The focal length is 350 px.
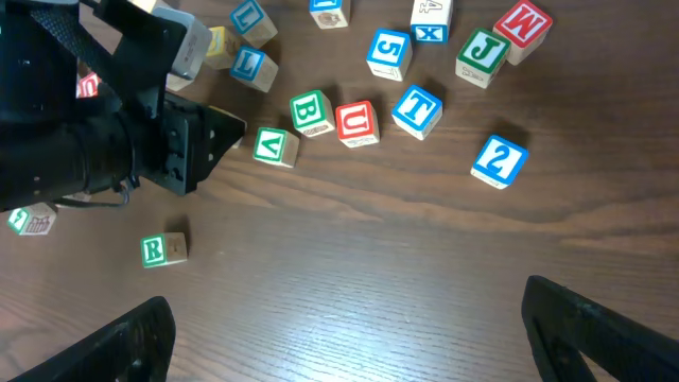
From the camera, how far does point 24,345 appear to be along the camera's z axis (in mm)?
419

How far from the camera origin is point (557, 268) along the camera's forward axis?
0.260 meters

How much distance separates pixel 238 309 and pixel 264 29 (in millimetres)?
280

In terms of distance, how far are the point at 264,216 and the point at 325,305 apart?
102 mm

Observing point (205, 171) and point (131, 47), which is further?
point (205, 171)

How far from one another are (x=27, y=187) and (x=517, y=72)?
348 millimetres

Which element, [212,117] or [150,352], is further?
[212,117]

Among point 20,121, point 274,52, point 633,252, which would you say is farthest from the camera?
point 274,52

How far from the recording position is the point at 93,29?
44.2cm

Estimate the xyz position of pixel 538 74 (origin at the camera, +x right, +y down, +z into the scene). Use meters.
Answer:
(0.165, -0.094, 0.279)

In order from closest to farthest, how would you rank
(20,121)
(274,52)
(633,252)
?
1. (20,121)
2. (633,252)
3. (274,52)

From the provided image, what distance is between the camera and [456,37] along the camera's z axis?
11.87 inches

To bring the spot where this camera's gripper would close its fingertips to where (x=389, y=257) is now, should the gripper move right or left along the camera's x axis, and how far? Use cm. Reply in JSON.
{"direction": "right", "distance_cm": 4.7}

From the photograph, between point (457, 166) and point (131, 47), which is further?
point (457, 166)

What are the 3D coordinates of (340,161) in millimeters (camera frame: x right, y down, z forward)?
(4, -26, 322)

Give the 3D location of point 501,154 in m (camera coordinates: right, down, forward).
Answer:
(0.122, -0.026, 0.253)

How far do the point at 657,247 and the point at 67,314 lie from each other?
0.582m

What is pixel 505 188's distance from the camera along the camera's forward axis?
277 millimetres

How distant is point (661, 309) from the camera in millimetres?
239

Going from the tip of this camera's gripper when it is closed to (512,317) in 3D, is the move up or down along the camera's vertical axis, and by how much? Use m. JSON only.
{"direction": "down", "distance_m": 0.065}

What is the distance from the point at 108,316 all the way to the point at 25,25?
337 mm

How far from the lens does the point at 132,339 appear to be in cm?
7.8

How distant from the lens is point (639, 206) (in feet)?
0.817

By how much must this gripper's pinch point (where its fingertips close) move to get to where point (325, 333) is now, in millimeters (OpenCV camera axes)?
(-10, 95, 214)

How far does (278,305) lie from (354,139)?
0.560ft

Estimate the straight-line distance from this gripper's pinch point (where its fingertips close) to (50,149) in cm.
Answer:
19.9

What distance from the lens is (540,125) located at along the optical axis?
0.274 m
